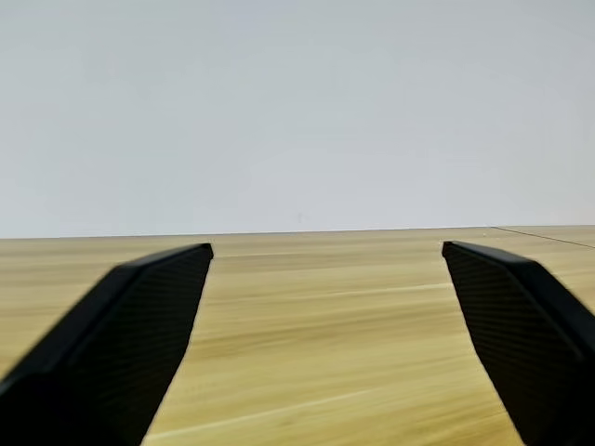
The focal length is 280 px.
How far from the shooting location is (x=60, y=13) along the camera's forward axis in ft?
1.63

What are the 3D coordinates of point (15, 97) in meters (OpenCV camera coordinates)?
(-0.540, -0.265, 0.513)

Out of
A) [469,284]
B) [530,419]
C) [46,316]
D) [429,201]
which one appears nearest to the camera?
[530,419]

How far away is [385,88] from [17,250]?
32.91 inches

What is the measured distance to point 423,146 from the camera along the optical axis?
69.9 centimetres

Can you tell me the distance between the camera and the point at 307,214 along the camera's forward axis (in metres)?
0.69

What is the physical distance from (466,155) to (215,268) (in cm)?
67.7

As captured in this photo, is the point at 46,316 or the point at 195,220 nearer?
the point at 46,316

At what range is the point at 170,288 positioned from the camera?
74mm

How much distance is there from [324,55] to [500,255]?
661 millimetres

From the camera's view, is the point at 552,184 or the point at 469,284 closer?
the point at 469,284

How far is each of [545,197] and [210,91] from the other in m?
0.94

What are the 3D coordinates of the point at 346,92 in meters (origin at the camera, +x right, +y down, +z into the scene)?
(0.094, -0.326, 0.628)

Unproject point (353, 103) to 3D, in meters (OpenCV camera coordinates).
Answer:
(0.112, -0.306, 0.637)

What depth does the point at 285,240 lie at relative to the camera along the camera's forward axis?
0.66 metres

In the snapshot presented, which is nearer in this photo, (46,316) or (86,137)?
(46,316)

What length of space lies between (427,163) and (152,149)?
642 millimetres

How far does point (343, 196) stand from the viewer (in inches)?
27.55

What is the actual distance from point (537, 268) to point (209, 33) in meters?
0.68

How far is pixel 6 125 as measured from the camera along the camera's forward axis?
1.718ft

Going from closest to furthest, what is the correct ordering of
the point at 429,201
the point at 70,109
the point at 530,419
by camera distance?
the point at 530,419, the point at 70,109, the point at 429,201

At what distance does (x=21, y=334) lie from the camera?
29.0 centimetres

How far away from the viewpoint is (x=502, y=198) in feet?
2.60
